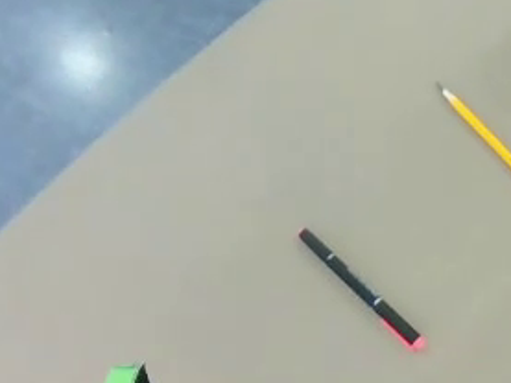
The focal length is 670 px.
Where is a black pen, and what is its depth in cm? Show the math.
Position in the image: (384, 310)
Opposite edges: (299, 232), (423, 349)
Size in the image = sqrt((423 - 299)**2 + (349 - 232)**2) = 170 px
Real size ~ 13.6 cm
Depth = focal length * real size / size in the image = 670 * 13.6 / 170 = 53.6 cm
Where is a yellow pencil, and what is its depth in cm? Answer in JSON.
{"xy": [465, 113], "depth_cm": 56.6}
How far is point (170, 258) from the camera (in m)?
0.557
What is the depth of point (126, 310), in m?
0.545
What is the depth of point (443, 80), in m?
0.586
